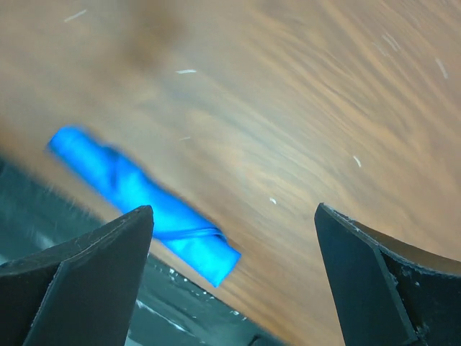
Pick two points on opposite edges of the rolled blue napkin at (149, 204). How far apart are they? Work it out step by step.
Physical size ≈ 28.1 cm
Endpoints: (57, 132), (232, 270)
Size in pixels = √((232 - 57)² + (270 - 132)²) = 223 px
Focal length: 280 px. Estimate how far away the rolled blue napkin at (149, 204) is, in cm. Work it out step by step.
Depth = focal length · physical size / size in pixels = 280 · 28.1 / 223 = 35.3 cm
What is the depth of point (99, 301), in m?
0.091
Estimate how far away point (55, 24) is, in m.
0.352
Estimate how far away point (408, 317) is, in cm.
7.0
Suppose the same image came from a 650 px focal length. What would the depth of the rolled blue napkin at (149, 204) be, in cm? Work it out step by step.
Depth = focal length · physical size / size in pixels = 650 · 28.1 / 223 = 81.9 cm
